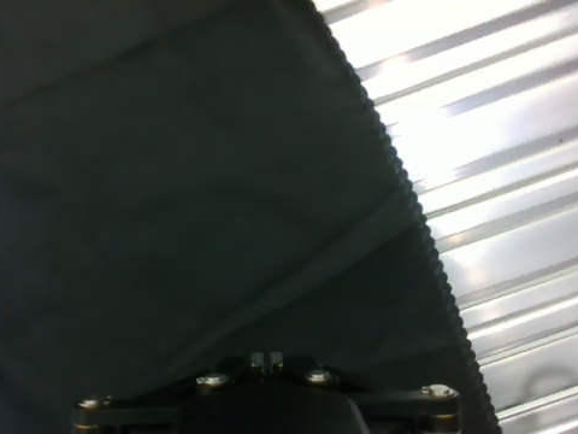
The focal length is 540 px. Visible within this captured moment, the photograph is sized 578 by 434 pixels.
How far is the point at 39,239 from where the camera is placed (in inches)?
13.51

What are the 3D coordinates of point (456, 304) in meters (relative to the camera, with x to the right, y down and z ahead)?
(0.109, 0.057, 0.356)

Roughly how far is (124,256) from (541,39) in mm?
295

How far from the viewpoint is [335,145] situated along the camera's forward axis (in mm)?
343

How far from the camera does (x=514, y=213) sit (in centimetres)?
35.3

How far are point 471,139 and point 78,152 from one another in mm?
248

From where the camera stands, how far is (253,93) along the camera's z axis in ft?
1.112

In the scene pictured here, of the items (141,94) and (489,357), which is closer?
(141,94)

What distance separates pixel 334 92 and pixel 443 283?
0.141 m

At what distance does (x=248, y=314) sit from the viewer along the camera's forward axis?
352mm

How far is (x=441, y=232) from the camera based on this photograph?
0.352 meters

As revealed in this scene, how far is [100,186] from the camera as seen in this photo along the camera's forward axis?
0.341m

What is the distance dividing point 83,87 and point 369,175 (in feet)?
0.612

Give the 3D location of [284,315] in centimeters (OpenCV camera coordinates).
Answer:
(-0.3, 6.4, 35.3)

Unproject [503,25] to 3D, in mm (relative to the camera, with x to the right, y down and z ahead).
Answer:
(134, -119, 342)

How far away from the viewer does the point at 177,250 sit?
1.137 ft

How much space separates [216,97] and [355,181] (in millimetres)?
103

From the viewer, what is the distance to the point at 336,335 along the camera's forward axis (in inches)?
13.98

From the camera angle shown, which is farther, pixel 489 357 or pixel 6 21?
pixel 489 357

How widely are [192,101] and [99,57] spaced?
6.3 cm
